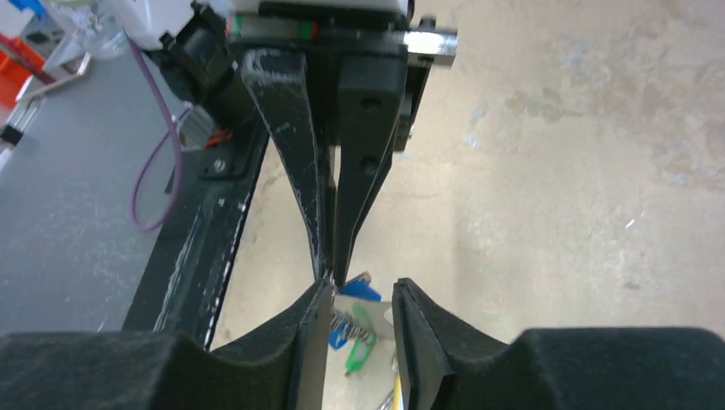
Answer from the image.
**which one closer to gripper, the blue tag at <357, 290> or the green tag at <362, 352>?**
The blue tag.

